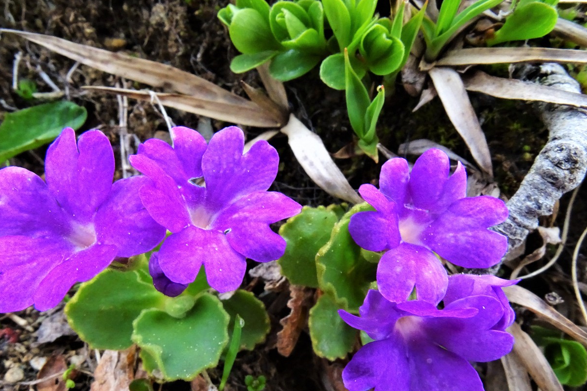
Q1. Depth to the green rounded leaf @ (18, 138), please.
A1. roughly 11.2 cm

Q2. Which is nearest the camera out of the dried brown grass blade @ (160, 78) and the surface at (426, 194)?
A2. the surface at (426, 194)

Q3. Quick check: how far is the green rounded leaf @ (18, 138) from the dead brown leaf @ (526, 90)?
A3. roughly 8.8 cm

